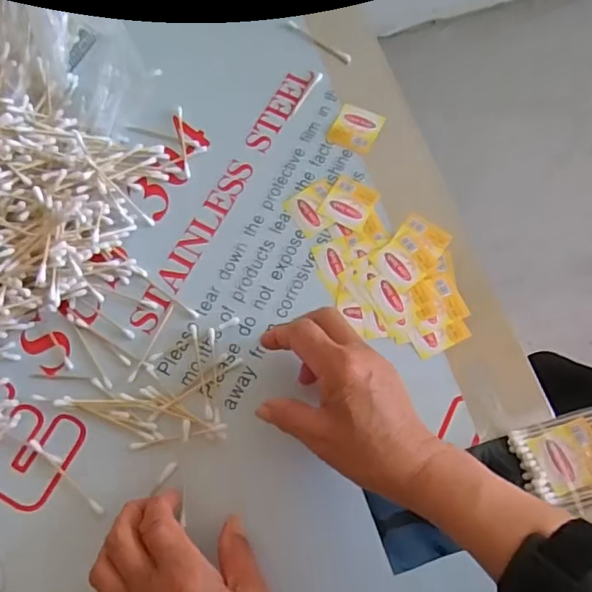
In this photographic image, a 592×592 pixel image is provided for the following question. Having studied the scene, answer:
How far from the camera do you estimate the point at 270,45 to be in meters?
0.525

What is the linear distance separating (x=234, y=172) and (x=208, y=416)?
207 mm

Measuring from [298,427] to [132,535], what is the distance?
118 mm

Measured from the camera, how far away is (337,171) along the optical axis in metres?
0.475

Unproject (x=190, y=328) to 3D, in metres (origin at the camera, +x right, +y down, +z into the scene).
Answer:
(-0.081, 0.025, 0.429)

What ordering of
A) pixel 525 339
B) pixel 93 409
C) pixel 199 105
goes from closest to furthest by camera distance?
1. pixel 93 409
2. pixel 199 105
3. pixel 525 339

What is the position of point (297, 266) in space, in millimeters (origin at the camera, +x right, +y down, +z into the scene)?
(1, -24, 447)

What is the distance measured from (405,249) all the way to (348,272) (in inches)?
1.96

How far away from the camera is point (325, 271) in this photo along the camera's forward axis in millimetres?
444

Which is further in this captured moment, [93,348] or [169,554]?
[93,348]

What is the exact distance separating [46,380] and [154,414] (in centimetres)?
9.0

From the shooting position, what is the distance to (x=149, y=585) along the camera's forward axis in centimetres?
31.5

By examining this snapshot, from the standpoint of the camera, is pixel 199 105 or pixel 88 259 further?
pixel 199 105

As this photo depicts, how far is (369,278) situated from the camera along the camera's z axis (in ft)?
1.433

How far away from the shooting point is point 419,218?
45.3cm

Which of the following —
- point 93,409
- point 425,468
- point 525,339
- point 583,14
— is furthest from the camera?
point 583,14

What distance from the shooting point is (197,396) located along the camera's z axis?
0.407 meters

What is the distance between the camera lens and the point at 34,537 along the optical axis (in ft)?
1.366

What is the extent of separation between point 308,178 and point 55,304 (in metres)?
0.224

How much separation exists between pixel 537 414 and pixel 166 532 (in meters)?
0.263

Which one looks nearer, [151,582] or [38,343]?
[151,582]

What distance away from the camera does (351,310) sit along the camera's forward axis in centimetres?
43.4

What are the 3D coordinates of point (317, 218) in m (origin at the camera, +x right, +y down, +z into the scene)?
(0.018, -0.063, 0.459)
